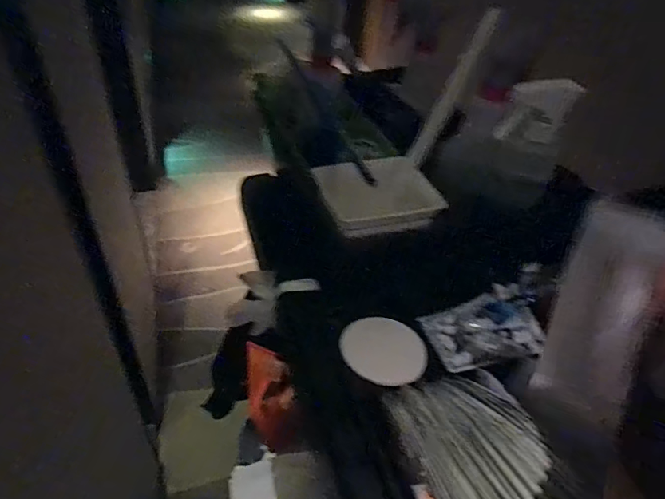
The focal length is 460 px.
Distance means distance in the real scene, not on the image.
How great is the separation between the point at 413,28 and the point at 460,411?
506 mm

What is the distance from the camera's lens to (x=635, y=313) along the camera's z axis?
0.313 metres

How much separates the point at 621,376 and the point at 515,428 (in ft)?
0.309

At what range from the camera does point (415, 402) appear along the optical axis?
0.397m

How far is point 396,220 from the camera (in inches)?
19.10

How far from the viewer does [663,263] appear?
299 millimetres

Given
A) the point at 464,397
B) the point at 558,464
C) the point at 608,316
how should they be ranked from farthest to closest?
the point at 464,397, the point at 558,464, the point at 608,316

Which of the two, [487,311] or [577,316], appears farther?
[487,311]

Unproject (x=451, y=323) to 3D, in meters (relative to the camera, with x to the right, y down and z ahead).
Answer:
(0.133, 0.084, 0.537)

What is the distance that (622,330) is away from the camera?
1.050ft

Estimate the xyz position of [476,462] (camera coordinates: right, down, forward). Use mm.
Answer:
(108, 162, 362)

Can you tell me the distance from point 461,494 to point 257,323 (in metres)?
0.296

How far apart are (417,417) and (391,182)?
9.47 inches

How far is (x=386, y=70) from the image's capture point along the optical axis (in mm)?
666

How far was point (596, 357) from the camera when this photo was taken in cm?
33.3

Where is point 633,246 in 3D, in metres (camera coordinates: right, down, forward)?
(0.190, -0.002, 0.313)

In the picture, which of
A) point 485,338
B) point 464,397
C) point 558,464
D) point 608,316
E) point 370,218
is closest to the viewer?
point 608,316

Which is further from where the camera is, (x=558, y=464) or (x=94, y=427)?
(x=94, y=427)

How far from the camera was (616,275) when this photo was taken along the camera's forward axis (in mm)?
320

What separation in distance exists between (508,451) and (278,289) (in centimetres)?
30.2

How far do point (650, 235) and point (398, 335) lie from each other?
249 millimetres

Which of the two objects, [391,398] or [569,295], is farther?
[391,398]

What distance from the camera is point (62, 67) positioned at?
0.532 metres
